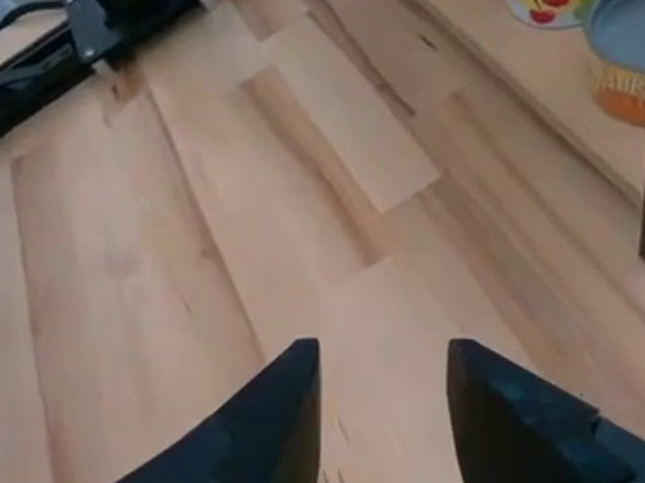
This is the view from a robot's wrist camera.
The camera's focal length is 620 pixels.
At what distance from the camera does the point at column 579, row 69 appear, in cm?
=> That's 29.4 centimeters.
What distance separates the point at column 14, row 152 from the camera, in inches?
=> Somewhere near 20.8 inches.
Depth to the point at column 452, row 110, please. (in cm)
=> Roughly 37.0 centimeters.
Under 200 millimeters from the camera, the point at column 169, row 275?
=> no
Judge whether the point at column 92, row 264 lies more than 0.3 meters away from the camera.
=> yes
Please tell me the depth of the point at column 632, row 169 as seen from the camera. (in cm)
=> The camera is 25.8 centimeters from the point at column 632, row 169.
